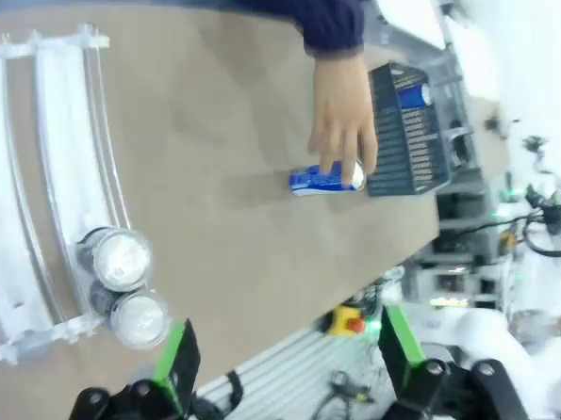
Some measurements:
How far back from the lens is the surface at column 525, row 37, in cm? ~303.7 cm
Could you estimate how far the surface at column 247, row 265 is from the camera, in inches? ~21.5 in
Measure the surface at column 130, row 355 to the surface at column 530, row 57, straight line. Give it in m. ~4.695 m
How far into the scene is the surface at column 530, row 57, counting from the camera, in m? ~3.075 m
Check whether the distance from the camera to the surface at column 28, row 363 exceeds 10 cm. yes
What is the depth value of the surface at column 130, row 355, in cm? ~40.1 cm
